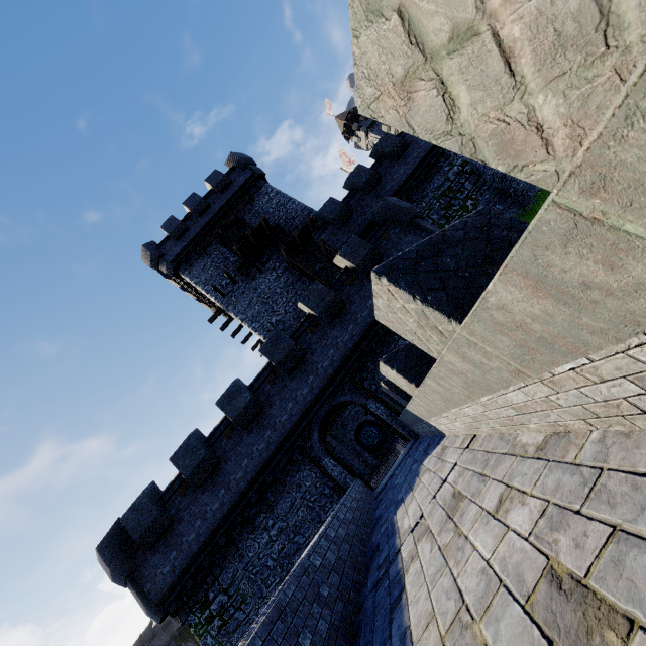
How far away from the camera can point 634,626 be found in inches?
44.8

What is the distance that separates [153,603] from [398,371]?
14311 mm

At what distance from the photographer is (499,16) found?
0.94 metres

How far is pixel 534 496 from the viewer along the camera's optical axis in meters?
2.31

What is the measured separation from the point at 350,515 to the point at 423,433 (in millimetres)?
3940

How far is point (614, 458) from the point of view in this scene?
1785 mm

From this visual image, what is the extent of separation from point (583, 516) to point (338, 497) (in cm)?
1308

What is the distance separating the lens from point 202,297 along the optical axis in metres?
27.9

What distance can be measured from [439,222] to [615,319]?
2032cm

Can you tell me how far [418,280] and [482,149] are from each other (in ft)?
5.77

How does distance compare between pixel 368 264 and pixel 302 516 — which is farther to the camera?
pixel 368 264

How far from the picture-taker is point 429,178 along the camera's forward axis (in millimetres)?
20641

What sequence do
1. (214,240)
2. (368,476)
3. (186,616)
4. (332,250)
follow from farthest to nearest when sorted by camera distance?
(368,476) → (214,240) → (332,250) → (186,616)

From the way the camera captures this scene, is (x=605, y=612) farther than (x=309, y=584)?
No

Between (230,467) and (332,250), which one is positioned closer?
(230,467)

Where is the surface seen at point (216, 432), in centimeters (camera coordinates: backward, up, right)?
(-1460, -495, -481)

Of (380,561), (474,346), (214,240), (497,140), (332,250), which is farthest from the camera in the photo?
(214,240)

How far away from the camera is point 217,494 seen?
13680 millimetres

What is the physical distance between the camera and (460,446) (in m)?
5.43

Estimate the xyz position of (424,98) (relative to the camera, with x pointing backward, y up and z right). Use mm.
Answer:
(-1297, 902, 407)

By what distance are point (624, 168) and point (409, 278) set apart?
2264mm

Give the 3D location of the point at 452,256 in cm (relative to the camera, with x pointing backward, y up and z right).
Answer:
(-304, 62, 122)

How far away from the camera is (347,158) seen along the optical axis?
4175 cm
